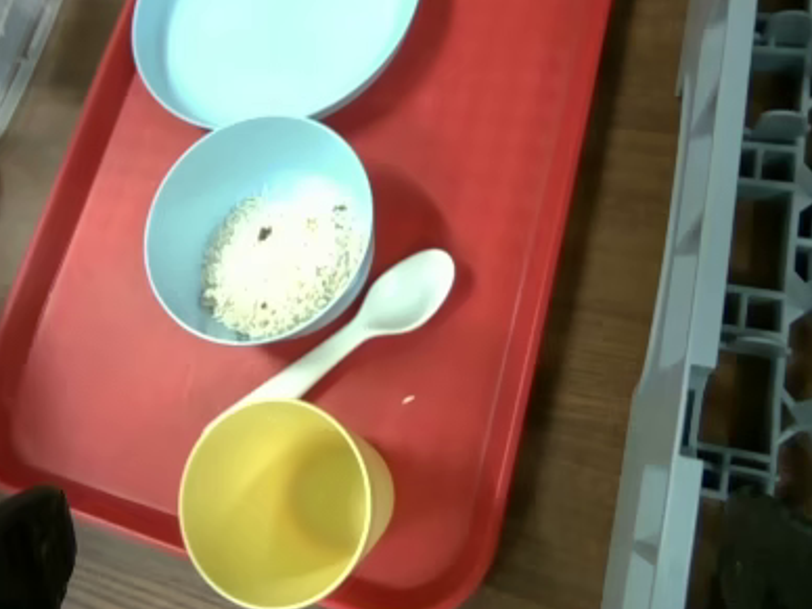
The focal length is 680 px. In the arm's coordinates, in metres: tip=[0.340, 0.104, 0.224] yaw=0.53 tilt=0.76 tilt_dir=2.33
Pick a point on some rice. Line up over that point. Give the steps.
Rice: pixel (287, 243)
Going straight down, the gripper lands at: (499, 500)
Gap right in the picture: about -0.105 m
Gap up in the picture: about 0.127 m
Picture right, in the arm's axes = (cos(yaw), sin(yaw)) = (cos(0.53), sin(0.53)) = (0.863, 0.506)
Picture up, in the arm's axes = (-sin(yaw), cos(yaw)) = (-0.506, 0.863)
Move = gap right * picture right + gap up * picture up = -0.105 * (0.863, 0.506) + 0.127 * (-0.506, 0.863) = (-0.155, 0.056) m
Goal = tip + move = (0.340, 0.104) + (-0.155, 0.056) = (0.185, 0.160) m
Length of the move = sqrt((-0.155)^2 + 0.056^2) = 0.165 m
Already lined up (within 0.02 m)? 0.165 >= 0.02, so no
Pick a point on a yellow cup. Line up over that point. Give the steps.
Yellow cup: pixel (287, 482)
Going straight down, the gripper lands at: (499, 500)
Gap right in the picture: about -0.099 m
Gap up in the picture: about 0.007 m
Picture right, in the arm's axes = (cos(yaw), sin(yaw)) = (cos(0.53), sin(0.53)) = (0.863, 0.506)
Picture up, in the arm's axes = (-sin(yaw), cos(yaw)) = (-0.506, 0.863)
Move = gap right * picture right + gap up * picture up = -0.099 * (0.863, 0.506) + 0.007 * (-0.506, 0.863) = (-0.089, -0.044) m
Goal = tip + move = (0.340, 0.104) + (-0.089, -0.044) = (0.251, 0.060) m
Length of the move = sqrt((-0.089)^2 + (-0.044)^2) = 0.099 m
Already lined up (within 0.02 m)? 0.099 >= 0.02, so no
